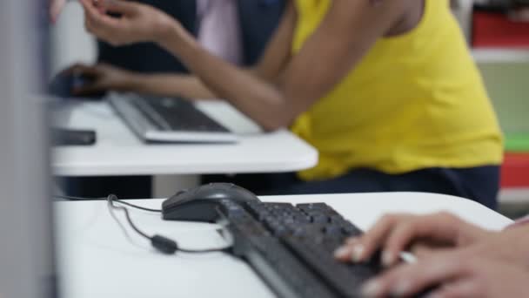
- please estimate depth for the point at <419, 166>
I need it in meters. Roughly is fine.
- 2.1m.
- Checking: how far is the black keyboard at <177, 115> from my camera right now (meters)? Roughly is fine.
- 2.1m.
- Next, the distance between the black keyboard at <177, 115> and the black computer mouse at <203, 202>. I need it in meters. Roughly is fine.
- 0.7m.
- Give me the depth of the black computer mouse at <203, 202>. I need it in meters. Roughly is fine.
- 1.4m.
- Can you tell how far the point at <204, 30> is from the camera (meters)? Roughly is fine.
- 2.9m.
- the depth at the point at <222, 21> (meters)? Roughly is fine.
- 3.0m.
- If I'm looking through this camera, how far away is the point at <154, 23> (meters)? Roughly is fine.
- 2.0m.
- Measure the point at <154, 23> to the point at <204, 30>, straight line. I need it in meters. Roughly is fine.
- 1.0m.
